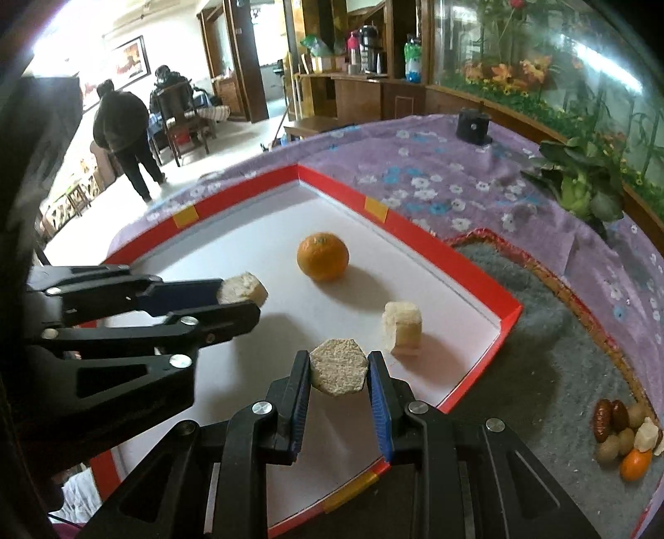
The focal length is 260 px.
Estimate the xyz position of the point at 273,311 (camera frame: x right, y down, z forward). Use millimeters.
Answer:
(-39, 11, 161)

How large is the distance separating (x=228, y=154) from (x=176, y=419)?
9.045ft

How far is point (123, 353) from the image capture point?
6.6cm

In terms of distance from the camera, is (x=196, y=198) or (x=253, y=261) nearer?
(x=253, y=261)

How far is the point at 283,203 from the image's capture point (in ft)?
0.807

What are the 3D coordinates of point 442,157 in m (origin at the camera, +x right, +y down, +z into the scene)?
(0.159, -0.202, 0.313)

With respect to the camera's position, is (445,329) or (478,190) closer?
(445,329)

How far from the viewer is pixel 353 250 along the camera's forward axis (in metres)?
0.195

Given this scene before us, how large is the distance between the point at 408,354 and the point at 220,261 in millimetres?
162

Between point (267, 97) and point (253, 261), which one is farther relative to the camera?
point (267, 97)

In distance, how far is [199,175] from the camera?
1.979 metres

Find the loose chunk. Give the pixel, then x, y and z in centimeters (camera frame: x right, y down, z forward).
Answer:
[402,326], at (3.3, 1.6, 12.1)

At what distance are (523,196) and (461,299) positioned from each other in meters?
0.234

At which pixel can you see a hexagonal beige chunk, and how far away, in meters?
(339,367), 0.110 meters

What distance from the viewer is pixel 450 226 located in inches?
8.61

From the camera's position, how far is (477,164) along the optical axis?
11.97 inches

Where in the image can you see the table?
(311, 127)

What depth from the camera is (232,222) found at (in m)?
0.230

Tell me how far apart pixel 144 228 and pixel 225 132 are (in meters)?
3.572

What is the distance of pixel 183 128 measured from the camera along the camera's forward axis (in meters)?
2.008

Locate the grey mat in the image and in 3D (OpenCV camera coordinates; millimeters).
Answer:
(540, 364), at (142, 48, 129)
